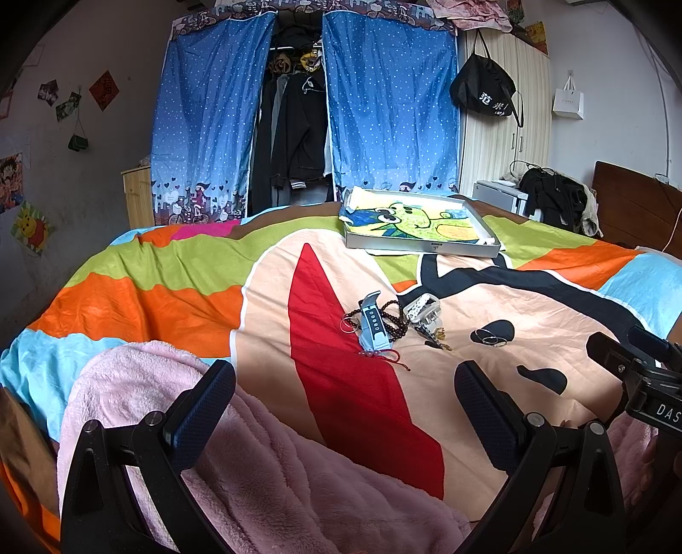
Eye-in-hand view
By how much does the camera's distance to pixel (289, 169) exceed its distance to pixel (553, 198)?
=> 36.2 centimetres
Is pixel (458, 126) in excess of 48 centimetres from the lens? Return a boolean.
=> True
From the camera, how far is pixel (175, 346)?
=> 29.5 centimetres
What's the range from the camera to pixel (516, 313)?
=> 40.1 centimetres
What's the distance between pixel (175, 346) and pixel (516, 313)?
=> 55.4 centimetres
